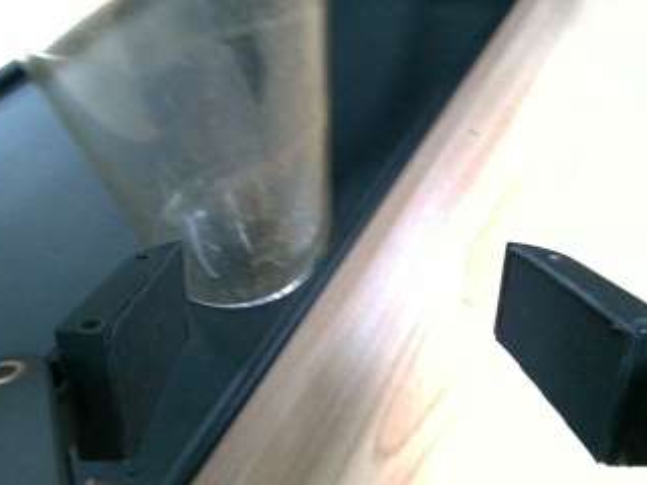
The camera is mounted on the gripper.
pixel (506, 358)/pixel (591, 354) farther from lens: pixel (506, 358)
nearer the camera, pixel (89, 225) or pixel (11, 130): pixel (89, 225)
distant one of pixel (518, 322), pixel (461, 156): pixel (461, 156)
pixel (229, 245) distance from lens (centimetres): 12.1
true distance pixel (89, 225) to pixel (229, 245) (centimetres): 7.5
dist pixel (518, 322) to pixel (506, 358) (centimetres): 6.2
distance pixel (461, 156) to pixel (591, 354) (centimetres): 13.3
